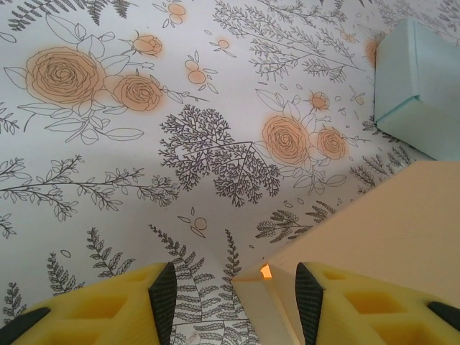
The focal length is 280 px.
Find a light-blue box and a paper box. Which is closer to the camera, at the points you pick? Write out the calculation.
Light-blue box: at (417, 71), depth ≈ 22.8 cm
Paper box: at (397, 236), depth ≈ 13.1 cm
Depths: 13.1 < 22.8
Answer: paper box
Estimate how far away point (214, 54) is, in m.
0.209
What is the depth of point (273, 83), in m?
0.221
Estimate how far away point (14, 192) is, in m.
0.133
